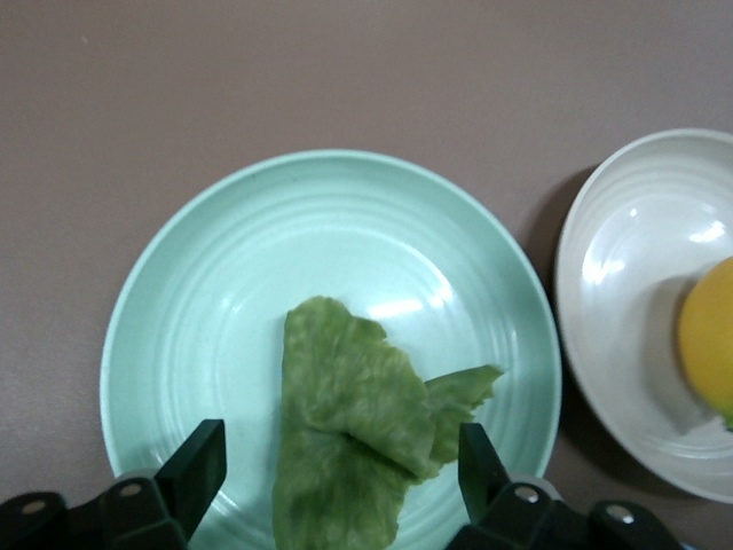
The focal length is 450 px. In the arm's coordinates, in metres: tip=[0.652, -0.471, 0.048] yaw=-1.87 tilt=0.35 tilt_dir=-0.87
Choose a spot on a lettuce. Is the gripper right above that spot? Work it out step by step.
Lettuce: at (356, 425)
Going straight down, the gripper lands at: (332, 435)
Offset right in the picture ≈ 0.010 m
Offset up in the picture ≈ 0.004 m
Picture right, in the arm's axes = (cos(yaw), sin(yaw)) = (cos(-1.87), sin(-1.87)) = (-0.295, -0.956)
Picture up, in the arm's axes = (-sin(yaw), cos(yaw)) = (0.956, -0.295)
Move = offset right × picture right + offset up × picture up = 0.010 × (-0.295, -0.956) + 0.004 × (0.956, -0.295) = (0.001, -0.011) m
Goal = tip + move = (0.652, -0.471) + (0.001, -0.011) = (0.653, -0.482) m
Length of the move = √(0.001² + (-0.011)²) = 0.011 m
Lined up (within 0.02 m)? 0.011 < 0.02, so yes
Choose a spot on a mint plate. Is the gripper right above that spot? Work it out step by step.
Mint plate: at (173, 299)
Going straight down, the gripper lands at: (332, 435)
Offset right in the picture ≈ -0.071 m
Offset up in the picture ≈ 0.060 m
Picture right, in the arm's axes = (cos(yaw), sin(yaw)) = (cos(-1.87), sin(-1.87)) = (-0.295, -0.956)
Picture up, in the arm's axes = (-sin(yaw), cos(yaw)) = (0.956, -0.295)
Move = offset right × picture right + offset up × picture up = -0.071 × (-0.295, -0.956) + 0.060 × (0.956, -0.295) = (0.078, 0.050) m
Goal = tip + move = (0.652, -0.471) + (0.078, 0.050) = (0.730, -0.421) m
Length of the move = √(0.078² + 0.050²) = 0.093 m
Lined up (within 0.02 m)? 0.093 ≥ 0.02, so no
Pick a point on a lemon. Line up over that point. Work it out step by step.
Lemon: at (712, 340)
Going straight down, the gripper lands at: (332, 435)
Offset right in the picture ≈ 0.177 m
Offset up in the picture ≈ 0.040 m
Picture right, in the arm's axes = (cos(yaw), sin(yaw)) = (cos(-1.87), sin(-1.87)) = (-0.295, -0.956)
Picture up, in the arm's axes = (-sin(yaw), cos(yaw)) = (0.956, -0.295)
Move = offset right × picture right + offset up × picture up = 0.177 × (-0.295, -0.956) + 0.040 × (0.956, -0.295) = (-0.014, -0.181) m
Goal = tip + move = (0.652, -0.471) + (-0.014, -0.181) = (0.638, -0.652) m
Length of the move = √((-0.014)² + (-0.181)²) = 0.182 m
Already lined up (within 0.02 m)? 0.182 ≥ 0.02, so no
